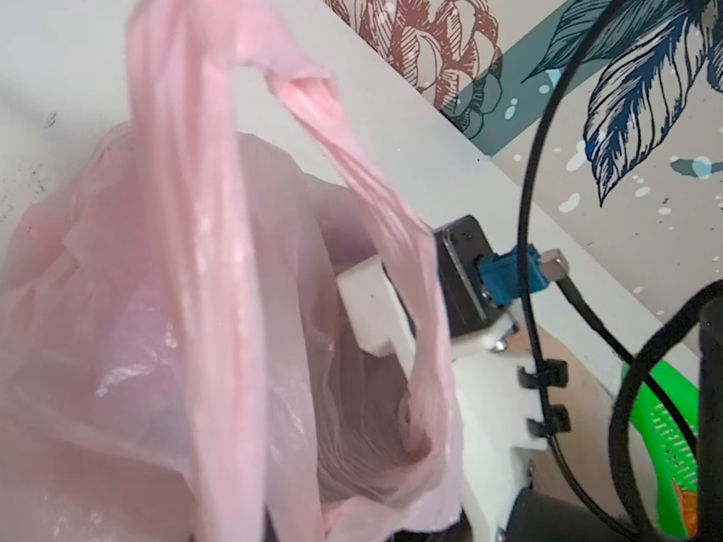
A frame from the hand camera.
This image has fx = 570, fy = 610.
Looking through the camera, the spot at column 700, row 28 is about 638 millimetres away.
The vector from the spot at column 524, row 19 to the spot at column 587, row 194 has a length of 232 millimetres.
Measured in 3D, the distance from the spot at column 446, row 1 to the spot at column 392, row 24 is 59 millimetres.
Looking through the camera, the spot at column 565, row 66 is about 612 millimetres away.
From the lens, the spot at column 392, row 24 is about 635 millimetres away.
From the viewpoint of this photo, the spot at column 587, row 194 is 774 millimetres away.
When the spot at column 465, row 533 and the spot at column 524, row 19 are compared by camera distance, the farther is the spot at column 524, row 19.
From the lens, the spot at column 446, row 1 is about 618 millimetres away.
